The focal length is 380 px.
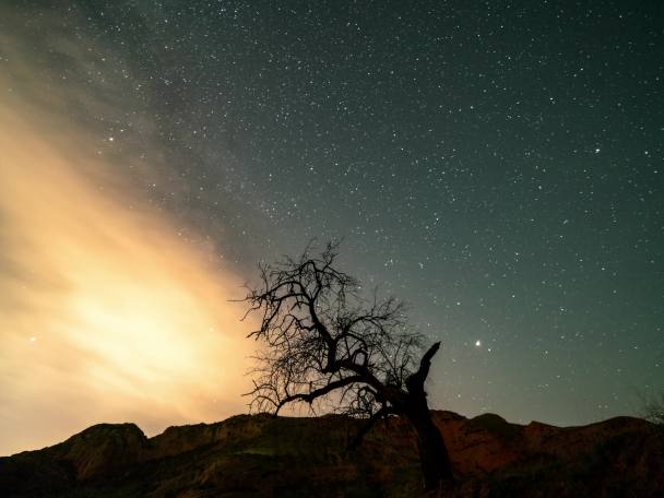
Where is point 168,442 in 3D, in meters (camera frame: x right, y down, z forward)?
(-16.17, 19.51, 37.60)

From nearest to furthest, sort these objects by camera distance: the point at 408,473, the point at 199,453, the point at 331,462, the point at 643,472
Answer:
the point at 643,472, the point at 408,473, the point at 331,462, the point at 199,453

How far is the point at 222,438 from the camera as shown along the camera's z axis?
35.6 meters

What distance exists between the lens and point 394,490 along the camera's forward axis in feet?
63.0

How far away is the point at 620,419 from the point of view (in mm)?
22319

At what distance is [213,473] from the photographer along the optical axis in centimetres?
2359

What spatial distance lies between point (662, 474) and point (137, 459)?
41672 millimetres

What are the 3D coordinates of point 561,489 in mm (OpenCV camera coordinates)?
(4417, 4677, 7157)

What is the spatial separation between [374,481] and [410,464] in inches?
134

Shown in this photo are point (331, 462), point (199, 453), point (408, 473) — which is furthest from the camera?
point (199, 453)

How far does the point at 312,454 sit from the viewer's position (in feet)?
88.3

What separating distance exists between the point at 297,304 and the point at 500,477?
24.4 feet

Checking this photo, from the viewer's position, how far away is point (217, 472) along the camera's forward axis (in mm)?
23566

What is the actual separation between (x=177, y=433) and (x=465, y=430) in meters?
28.0

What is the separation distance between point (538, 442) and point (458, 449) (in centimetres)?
564

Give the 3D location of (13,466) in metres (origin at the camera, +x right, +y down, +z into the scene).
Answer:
(-28.60, 19.85, 34.29)

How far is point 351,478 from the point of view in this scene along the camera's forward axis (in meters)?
23.3

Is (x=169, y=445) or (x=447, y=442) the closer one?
(x=447, y=442)

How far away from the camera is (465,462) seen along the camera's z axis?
27129 mm

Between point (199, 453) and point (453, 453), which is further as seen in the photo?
point (199, 453)

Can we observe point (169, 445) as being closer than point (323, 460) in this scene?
No

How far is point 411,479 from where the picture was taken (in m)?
20.2

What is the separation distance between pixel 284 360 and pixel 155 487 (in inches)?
952
